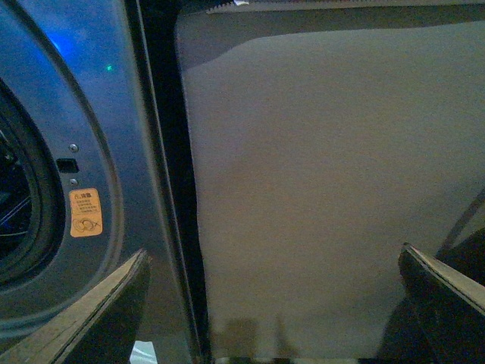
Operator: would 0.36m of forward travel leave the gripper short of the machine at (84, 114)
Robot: No
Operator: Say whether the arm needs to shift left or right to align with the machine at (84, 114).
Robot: Should be left.
